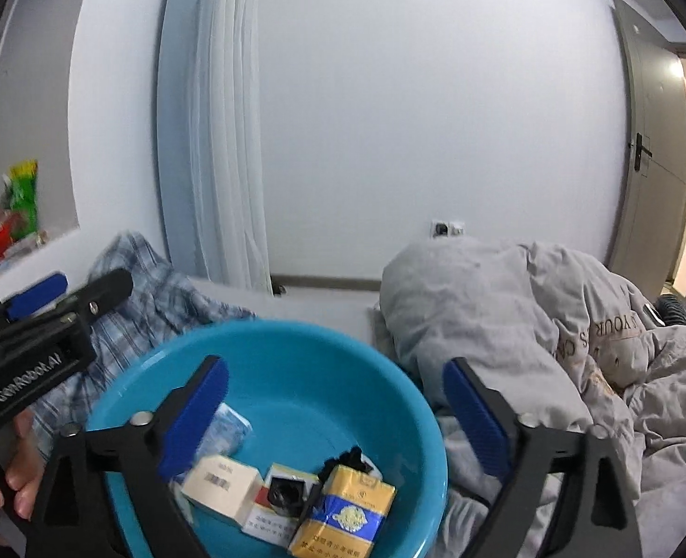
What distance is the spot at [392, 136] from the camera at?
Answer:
It's 1.133 metres away.
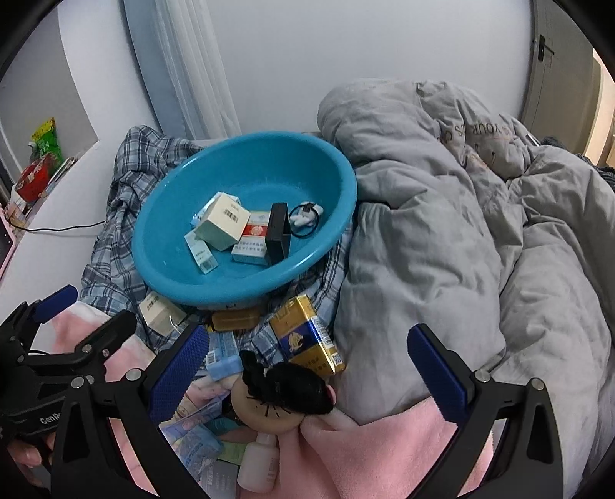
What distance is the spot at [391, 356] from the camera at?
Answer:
It's 0.180 metres away.
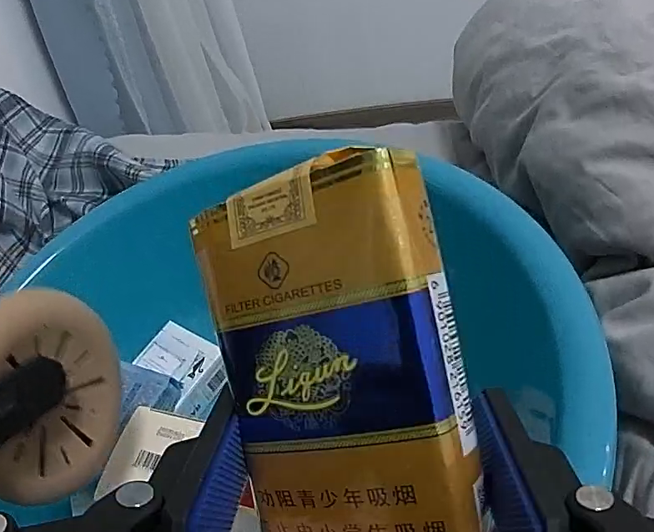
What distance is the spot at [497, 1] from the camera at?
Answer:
It's 0.404 metres away.
